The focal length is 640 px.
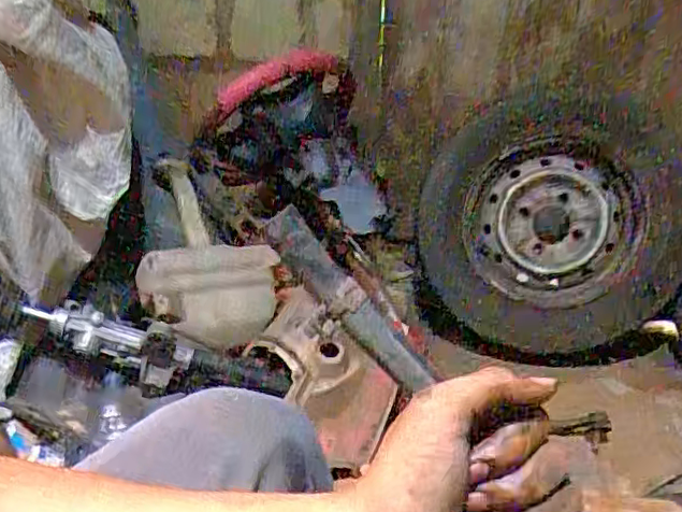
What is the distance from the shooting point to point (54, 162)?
0.98 meters

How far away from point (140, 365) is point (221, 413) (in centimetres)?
15.4

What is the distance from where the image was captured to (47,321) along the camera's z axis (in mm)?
977

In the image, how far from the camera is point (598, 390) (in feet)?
3.87

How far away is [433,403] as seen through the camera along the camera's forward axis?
268 mm

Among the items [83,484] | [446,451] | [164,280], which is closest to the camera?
[446,451]

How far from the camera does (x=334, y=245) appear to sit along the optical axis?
100.9cm

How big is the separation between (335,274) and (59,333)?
1.566 ft

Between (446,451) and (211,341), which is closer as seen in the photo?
(446,451)

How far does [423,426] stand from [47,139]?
0.86 m

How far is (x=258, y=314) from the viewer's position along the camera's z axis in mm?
1108

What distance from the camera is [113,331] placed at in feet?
3.24

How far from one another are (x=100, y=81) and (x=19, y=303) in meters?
0.36

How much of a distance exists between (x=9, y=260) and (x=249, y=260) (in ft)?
1.25

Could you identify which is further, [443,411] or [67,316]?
[67,316]

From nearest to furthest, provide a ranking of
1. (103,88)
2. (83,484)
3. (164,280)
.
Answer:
1. (83,484)
2. (103,88)
3. (164,280)

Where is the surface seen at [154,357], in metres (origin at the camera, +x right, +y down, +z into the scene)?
(-0.300, 0.163, 1.001)

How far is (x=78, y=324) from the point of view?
3.213ft

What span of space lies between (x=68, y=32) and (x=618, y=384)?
1.05 m

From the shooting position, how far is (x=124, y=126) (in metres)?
0.98

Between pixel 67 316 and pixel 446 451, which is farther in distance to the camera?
pixel 67 316

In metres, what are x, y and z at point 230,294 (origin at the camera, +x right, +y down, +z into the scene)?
(-0.194, 0.068, 1.111)

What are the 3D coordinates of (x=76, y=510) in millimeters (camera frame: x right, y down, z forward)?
(-128, 123, 293)
